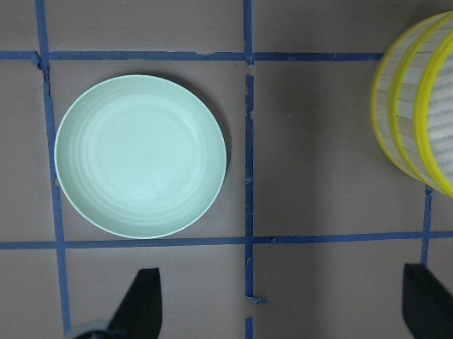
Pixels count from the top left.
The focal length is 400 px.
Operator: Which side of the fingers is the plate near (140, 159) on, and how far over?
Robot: 14.9 centimeters left
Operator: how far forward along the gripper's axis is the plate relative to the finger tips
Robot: 33.3 centimeters
